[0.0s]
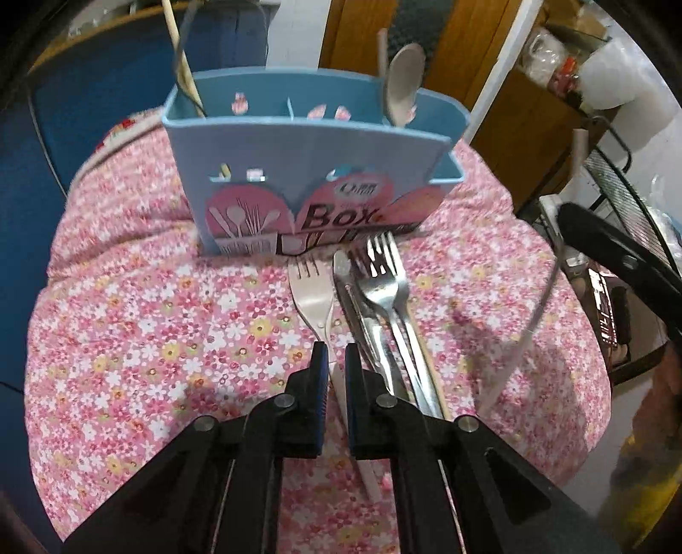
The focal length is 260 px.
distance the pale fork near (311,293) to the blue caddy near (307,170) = 79 mm
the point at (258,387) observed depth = 134 mm
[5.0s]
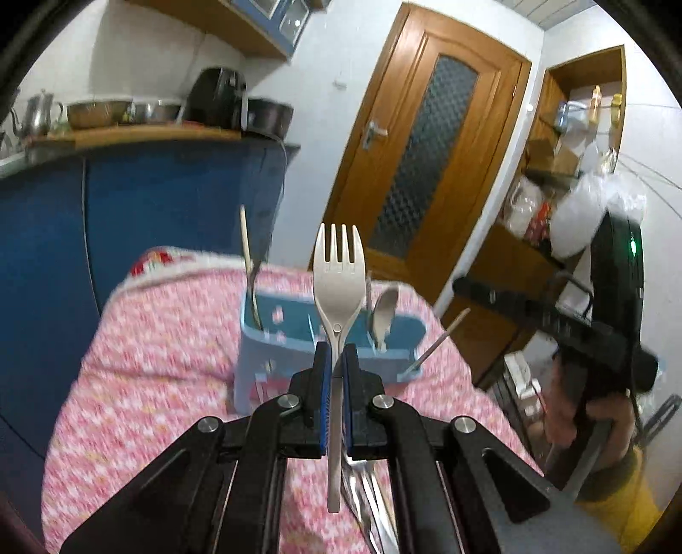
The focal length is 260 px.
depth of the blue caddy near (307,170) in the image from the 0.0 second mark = 122 mm
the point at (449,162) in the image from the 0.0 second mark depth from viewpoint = 181 mm
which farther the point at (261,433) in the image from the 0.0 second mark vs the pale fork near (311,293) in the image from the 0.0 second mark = The pale fork near (311,293) in the image from the 0.0 second mark
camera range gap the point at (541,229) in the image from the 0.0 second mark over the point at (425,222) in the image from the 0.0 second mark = 167 mm
